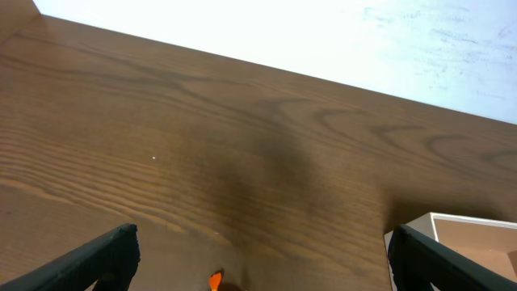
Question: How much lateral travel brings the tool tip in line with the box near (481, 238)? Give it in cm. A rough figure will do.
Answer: right by 28

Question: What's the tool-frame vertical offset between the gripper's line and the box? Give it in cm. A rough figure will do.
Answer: down by 18

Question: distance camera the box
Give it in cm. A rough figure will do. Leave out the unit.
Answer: 33

